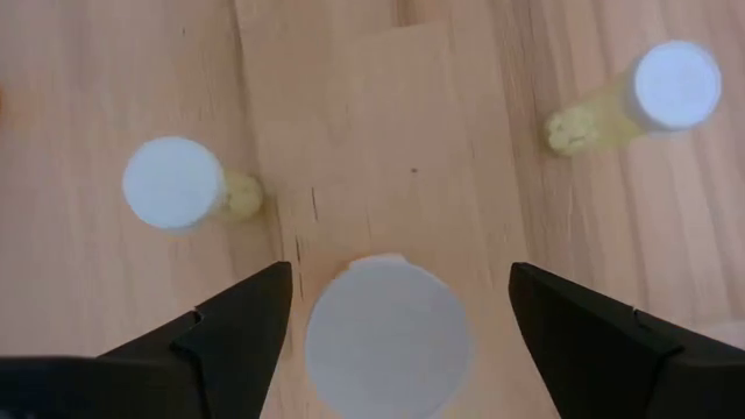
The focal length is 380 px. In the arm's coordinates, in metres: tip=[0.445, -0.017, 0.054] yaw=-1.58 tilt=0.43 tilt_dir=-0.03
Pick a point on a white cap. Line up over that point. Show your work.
White cap: pixel (387, 339)
Where the gripper would land: (407, 277)
Gap right in the image ≈ -0.006 m
Gap up in the image ≈ -0.015 m
Image right, in the arm's axes = (cos(yaw), sin(yaw)) = (cos(-1.58), sin(-1.58)) = (-0.009, -1.000)
Image up, in the arm's axes = (-sin(yaw), cos(yaw)) = (1.000, -0.009)
Move = gap right × image right + gap up × image up = -0.006 × (-0.009, -1.000) + (-0.015) × (1.000, -0.009) = (-0.015, 0.006) m
New position = tip + move = (0.445, -0.017) + (-0.015, 0.006) = (0.430, -0.011) m
Length of the move = √((-0.015)² + 0.006²) = 0.016 m
Already lined up (within 0.02 m)? 0.016 < 0.02, so yes
